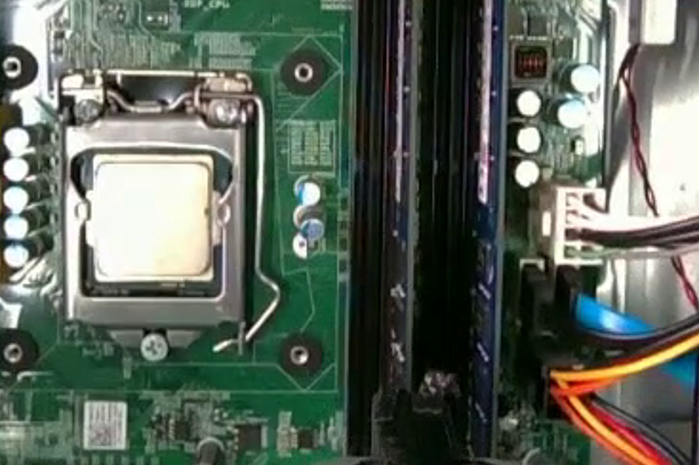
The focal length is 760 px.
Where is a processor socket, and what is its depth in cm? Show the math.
Location: (149, 220)
Opposite edges: (160, 71), (165, 331)
Span in pixels = sqrt((165 - 160)**2 + (331 - 71)**2) = 260 px
Actual span ~ 6.7 cm
Depth = focal length * actual span / span in pixels = 760 * 6.7 / 260 = 19.6 cm
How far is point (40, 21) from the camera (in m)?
0.195
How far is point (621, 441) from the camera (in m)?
0.169
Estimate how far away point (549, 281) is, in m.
0.191
